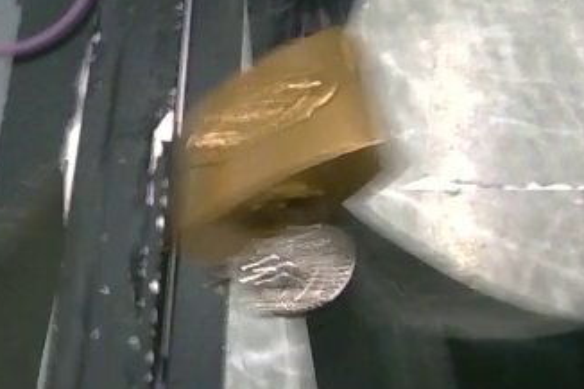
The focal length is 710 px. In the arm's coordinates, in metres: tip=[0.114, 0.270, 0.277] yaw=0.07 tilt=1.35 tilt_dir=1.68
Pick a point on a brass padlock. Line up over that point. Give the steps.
Brass padlock: at (287, 138)
Spot straight below the gripper: (283, 345)
Error right in the image ~ 0.025 m
Error up in the image ~ -0.011 m, ignoring height (the point only appears above the landing spot because of the viewpoint)
Image right, in the arm's axes = (cos(yaw), sin(yaw)) = (cos(0.07), sin(0.07)) = (0.998, 0.070)
Image up, in the arm's axes = (-sin(yaw), cos(yaw)) = (-0.070, 0.998)
Move = error right * image right + error up * image up = 0.025 * (0.998, 0.070) + (-0.011) * (-0.070, 0.998) = (0.026, -0.009) m
New position = tip + move = (0.114, 0.270) + (0.026, -0.009) = (0.140, 0.261) m
Length of the move = sqrt(0.026**2 + (-0.009)**2) = 0.028 m
Already lined up (within 0.02 m)? 0.028 >= 0.02, so no
